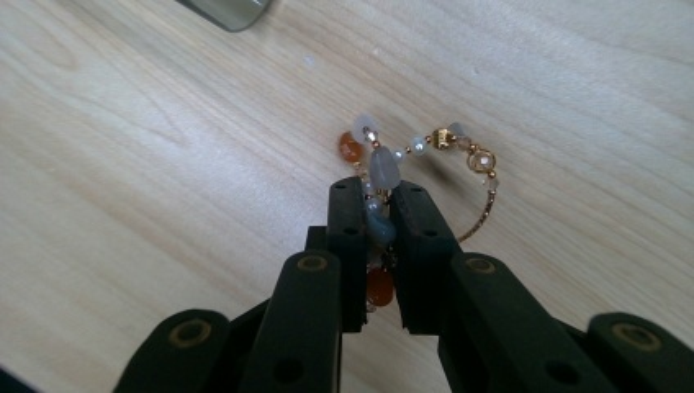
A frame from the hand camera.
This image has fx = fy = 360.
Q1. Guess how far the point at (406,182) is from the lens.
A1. 10.6 cm.

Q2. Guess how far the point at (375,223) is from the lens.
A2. 9.4 cm.

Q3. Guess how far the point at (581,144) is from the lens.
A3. 11.4 cm.

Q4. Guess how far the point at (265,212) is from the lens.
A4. 12.9 cm.

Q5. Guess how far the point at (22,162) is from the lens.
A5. 13.7 cm.

